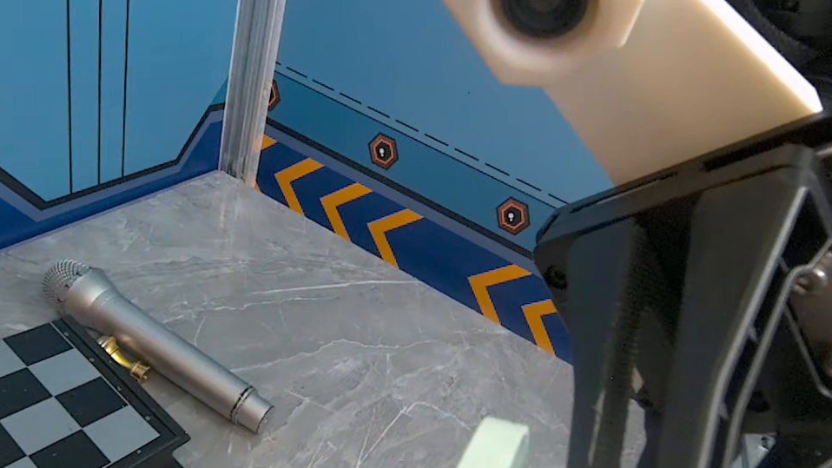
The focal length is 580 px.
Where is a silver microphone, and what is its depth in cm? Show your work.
Pixel: (77, 286)
Edge pixels: (49, 269), (267, 412)
Apparent size = √((267 − 49)² + (412 − 269)²) = 261 px
Actual size ≈ 22.9 cm
Depth = focal length × actual size / apparent size = 580 × 22.9 / 261 = 50.9 cm
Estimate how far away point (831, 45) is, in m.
0.170
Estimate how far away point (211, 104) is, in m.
0.809
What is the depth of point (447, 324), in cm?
71.2
